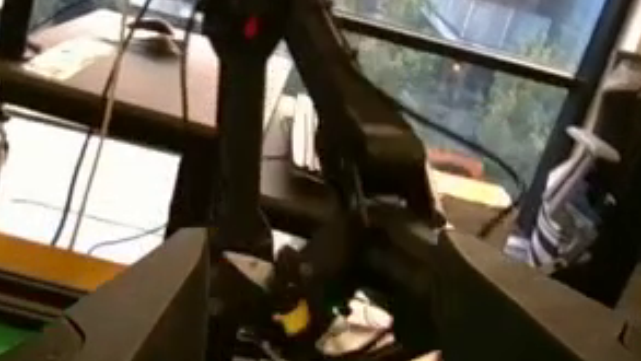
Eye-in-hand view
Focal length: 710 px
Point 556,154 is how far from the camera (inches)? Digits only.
147.1
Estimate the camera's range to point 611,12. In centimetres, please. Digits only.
346.2
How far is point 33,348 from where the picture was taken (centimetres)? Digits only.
6.6
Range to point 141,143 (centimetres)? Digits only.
102.8
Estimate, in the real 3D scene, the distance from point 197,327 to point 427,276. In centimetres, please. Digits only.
40.9
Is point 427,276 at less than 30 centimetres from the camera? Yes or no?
No
